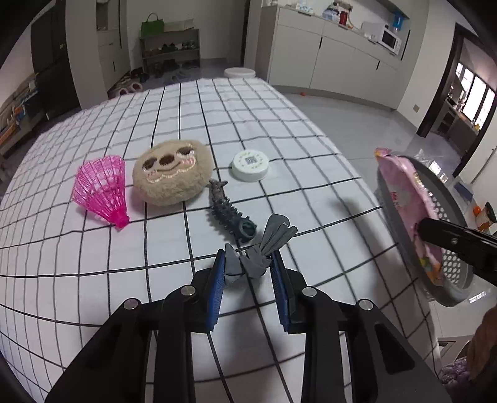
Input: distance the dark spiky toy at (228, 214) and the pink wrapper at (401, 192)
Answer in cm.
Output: 14.9
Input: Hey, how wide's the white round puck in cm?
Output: 3.9
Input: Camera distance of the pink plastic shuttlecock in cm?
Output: 13.8
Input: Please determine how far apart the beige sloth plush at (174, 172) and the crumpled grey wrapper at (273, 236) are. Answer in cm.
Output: 9.0
